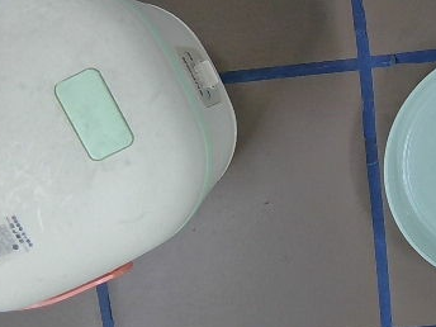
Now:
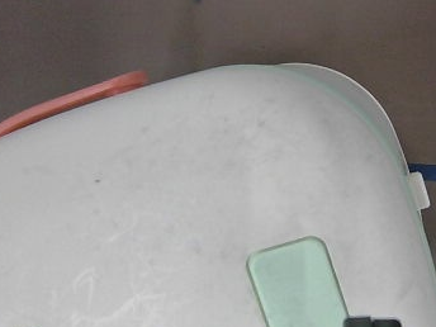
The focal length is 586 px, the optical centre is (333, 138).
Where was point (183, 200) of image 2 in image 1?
[9, 59]
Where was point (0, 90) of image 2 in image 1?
out of view
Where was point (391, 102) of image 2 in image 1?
[203, 27]
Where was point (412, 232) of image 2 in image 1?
[161, 65]
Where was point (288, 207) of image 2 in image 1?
[72, 52]
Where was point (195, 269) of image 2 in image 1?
[23, 99]
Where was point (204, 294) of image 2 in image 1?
[31, 114]
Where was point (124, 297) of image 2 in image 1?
out of view
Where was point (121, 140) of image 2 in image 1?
out of view
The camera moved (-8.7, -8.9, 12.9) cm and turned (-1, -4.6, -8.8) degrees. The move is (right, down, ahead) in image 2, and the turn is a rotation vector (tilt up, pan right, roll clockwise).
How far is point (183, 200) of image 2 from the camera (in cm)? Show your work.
Same point in image 1: (9, 59)
Lens distortion: small
Without the rotation = (9, 59) rotated by (1, 4.6, 8.8) degrees = (83, 8)
Shift in y = 8 − 200 = -192 px
Pixels from centre = 8 − 138 = -130 px
Depth = (focal length × move down − pixels from centre × move ahead) / shift = (586 × (-8.9) − (-130) × 12.9) / (-192) = (-5215.4 − (-1677)) / (-192) = -3538.4 / (-192) = 18.4 cm
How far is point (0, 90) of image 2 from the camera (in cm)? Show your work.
Same point in image 1: out of view, so can't triangulate
Estimated depth ≈ 38.4 cm
